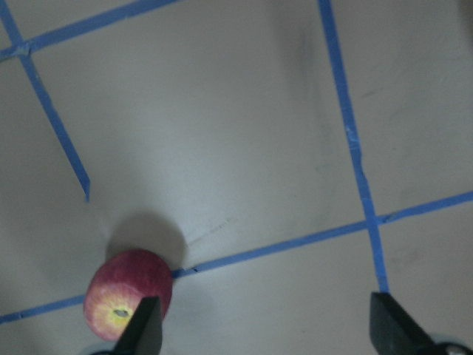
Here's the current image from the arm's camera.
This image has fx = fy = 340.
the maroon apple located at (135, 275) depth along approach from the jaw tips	5.3 in.
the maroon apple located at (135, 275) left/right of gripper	Left.
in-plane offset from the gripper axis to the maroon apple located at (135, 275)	Left: 4.0 in, down: 1.6 in.
